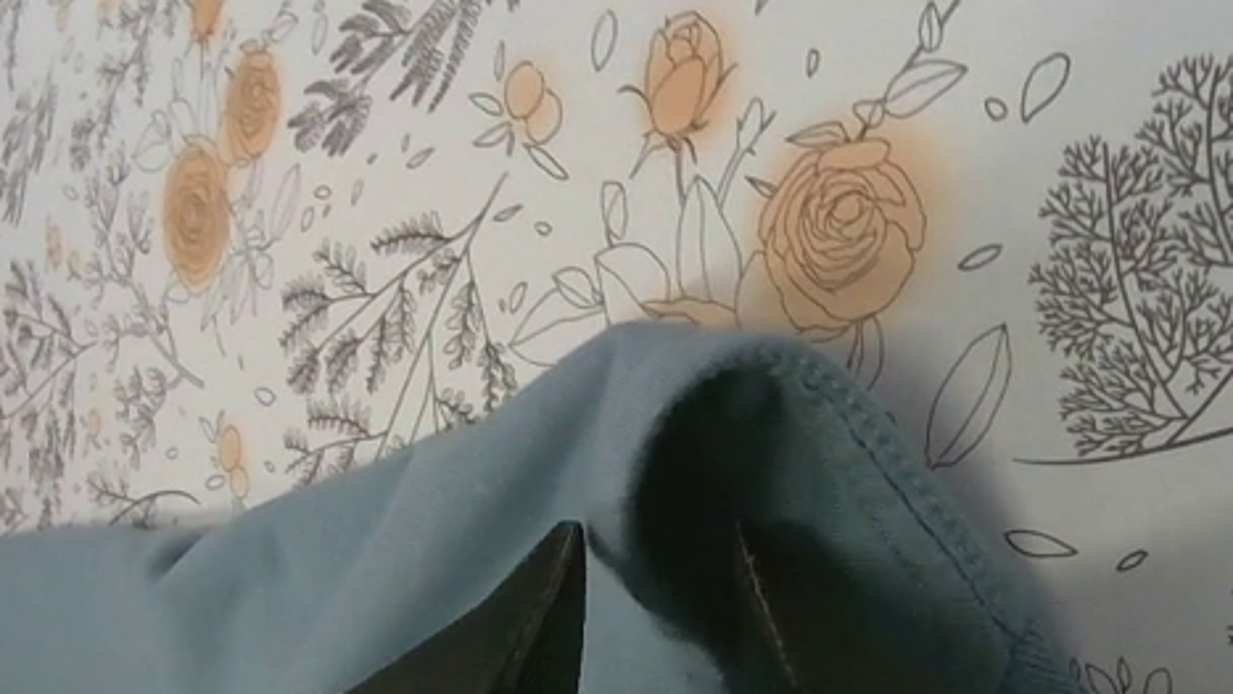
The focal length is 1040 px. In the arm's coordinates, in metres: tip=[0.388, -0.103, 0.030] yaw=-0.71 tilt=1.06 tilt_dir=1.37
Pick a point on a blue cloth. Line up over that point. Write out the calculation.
Blue cloth: pixel (666, 431)
Spot straight below the gripper: (654, 543)
Error right in the picture ≈ 0.005 m
Error up in the picture ≈ 0.016 m
Picture right, in the arm's axes = (cos(yaw), sin(yaw)) = (cos(-0.71), sin(-0.71)) = (0.758, -0.652)
Picture up, in the arm's axes = (-sin(yaw), cos(yaw)) = (0.652, 0.758)
Move = error right × picture right + error up × picture up = 0.005 × (0.758, -0.652) + 0.016 × (0.652, 0.758) = (0.014, 0.009) m
Target = tip + move = (0.388, -0.103) + (0.014, 0.009) = (0.402, -0.094) m
Length of the move = √(0.014² + 0.009²) = 0.017 m
Lined up already (within 0.02 m)? 0.017 < 0.02, so yes
